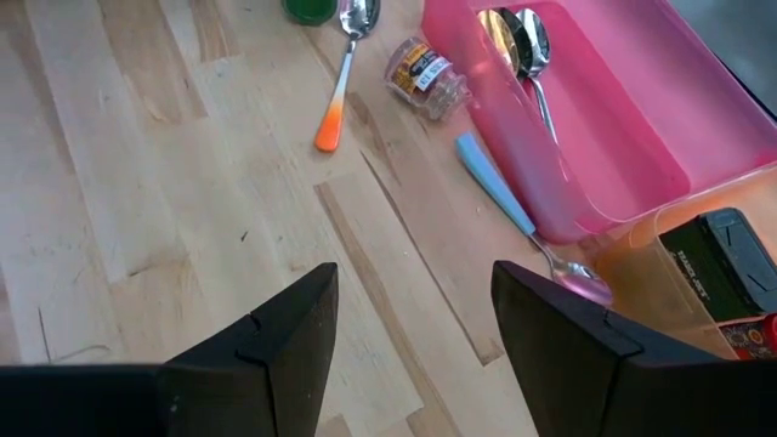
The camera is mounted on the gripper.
max dimension of the small jar at (421, 78) (centimetres)	5.9
the small jar at (421, 78) span across (centimetres)	3.9
deeper of the pink tray at (664, 131) and the small jar at (421, 78)	pink tray
the small jar at (421, 78)–the pink tray at (664, 131) distance (centimetres)	24.1
